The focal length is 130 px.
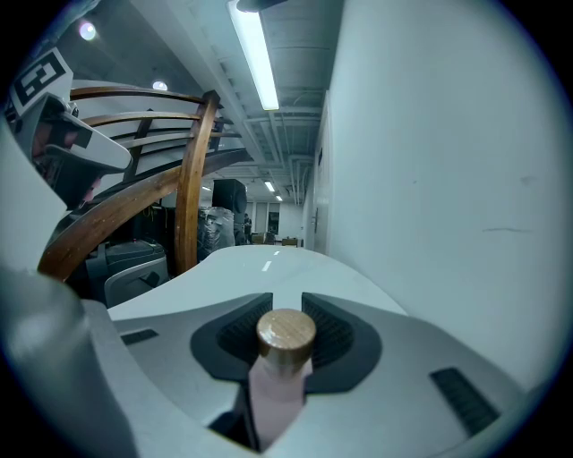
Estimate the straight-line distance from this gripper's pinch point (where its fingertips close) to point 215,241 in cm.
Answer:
157.9

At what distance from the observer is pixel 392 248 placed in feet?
0.895

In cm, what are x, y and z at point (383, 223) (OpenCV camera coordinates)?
(25.9, -1.2, 31.7)

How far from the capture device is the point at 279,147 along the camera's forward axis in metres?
2.106

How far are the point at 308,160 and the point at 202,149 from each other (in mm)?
1917

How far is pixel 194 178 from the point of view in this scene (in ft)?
3.288

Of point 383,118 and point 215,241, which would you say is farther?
point 215,241

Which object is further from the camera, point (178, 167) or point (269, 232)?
point (269, 232)

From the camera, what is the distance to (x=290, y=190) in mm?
3662

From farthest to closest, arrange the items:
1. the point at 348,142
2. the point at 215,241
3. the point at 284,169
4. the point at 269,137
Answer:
the point at 284,169 > the point at 269,137 > the point at 215,241 > the point at 348,142

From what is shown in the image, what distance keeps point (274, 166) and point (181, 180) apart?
236.7 cm

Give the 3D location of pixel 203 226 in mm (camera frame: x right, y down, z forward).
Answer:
(-923, -11, 1356)

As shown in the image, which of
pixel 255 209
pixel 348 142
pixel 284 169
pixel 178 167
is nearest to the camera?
pixel 348 142

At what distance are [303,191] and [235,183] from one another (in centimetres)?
193.7

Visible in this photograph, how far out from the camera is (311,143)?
209.1 cm

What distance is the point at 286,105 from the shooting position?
1.293m

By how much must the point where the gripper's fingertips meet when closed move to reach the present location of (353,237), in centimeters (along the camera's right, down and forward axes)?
(27.9, -1.3, 41.4)

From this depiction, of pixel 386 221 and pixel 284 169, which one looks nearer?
pixel 386 221

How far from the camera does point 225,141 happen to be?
8.532ft

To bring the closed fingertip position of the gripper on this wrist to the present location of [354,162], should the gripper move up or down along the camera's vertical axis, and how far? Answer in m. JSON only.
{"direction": "up", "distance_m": 0.333}

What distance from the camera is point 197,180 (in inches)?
40.94

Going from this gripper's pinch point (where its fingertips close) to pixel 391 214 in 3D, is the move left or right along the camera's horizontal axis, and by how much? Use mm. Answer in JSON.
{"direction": "right", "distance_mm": 265}

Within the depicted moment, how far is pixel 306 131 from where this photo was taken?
180.4 centimetres

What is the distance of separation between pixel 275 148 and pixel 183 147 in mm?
1848

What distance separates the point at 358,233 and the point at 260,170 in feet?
10.642

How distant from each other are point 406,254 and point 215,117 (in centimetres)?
188.7

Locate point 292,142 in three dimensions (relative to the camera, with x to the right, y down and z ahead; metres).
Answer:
(0.093, -1.485, 2.118)
